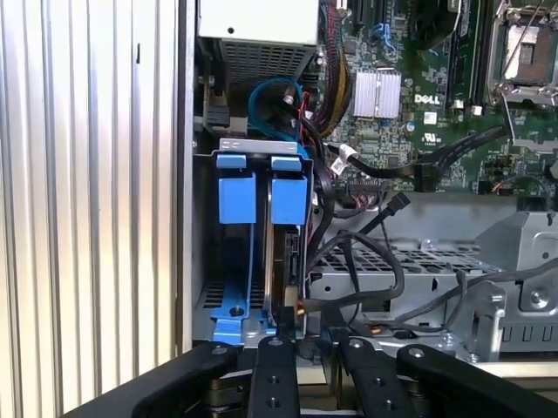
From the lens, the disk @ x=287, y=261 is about 211 mm away.
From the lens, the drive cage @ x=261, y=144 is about 195 mm away.
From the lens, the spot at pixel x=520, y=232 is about 283 mm away.
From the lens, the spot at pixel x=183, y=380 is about 95 mm away.
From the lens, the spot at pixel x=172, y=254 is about 351 mm away.
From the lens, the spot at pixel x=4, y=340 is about 341 mm away.
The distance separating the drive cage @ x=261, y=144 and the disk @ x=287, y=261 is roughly 72 mm.
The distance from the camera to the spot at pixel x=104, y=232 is 339 mm.
